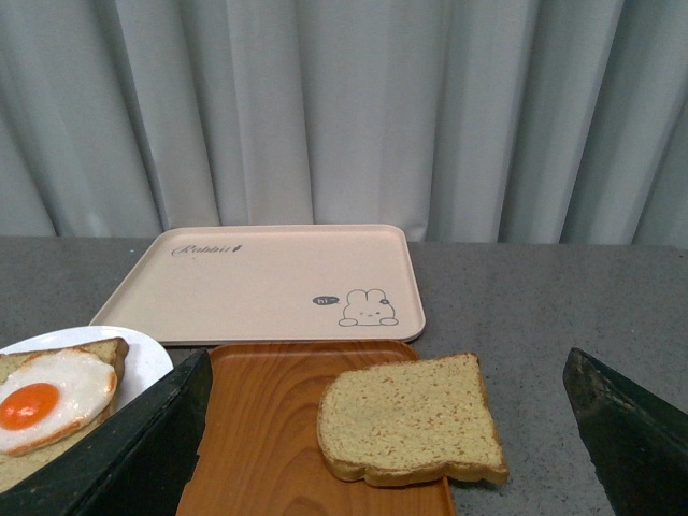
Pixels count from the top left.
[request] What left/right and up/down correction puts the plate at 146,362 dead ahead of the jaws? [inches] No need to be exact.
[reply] Left: 8 inches, down: 8 inches.
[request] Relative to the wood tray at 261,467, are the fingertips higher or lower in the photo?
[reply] Higher.
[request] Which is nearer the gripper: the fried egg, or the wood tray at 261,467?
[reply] The wood tray.
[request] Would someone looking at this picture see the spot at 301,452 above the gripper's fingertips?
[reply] No.
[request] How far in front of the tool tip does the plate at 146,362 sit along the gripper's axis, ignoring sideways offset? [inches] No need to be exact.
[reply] 9 inches.
